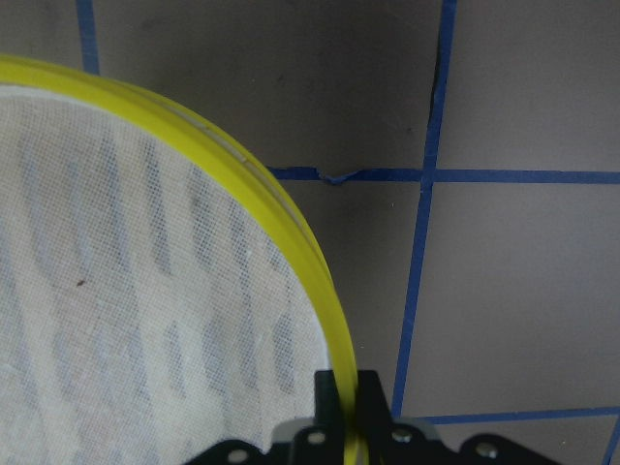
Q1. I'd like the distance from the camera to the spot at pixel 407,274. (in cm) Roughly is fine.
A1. 37

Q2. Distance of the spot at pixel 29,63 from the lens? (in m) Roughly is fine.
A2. 0.12

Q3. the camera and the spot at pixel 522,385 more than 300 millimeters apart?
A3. yes

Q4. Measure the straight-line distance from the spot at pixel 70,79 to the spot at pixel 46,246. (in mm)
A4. 84

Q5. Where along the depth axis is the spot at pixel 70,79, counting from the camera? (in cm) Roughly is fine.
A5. 12

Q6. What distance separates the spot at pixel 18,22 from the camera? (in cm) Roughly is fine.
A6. 28

